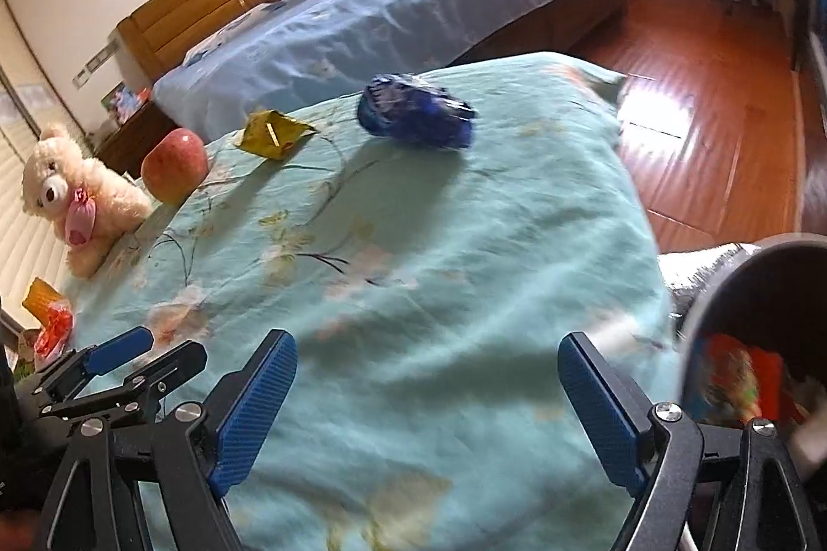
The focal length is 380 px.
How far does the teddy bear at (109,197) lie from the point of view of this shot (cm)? 40.2 cm
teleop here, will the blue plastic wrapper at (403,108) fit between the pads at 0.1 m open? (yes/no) yes
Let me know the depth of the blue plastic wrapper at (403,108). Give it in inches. 10.0 in
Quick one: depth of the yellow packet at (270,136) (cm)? 32.2 cm
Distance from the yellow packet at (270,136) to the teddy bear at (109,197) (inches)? 12.5 in
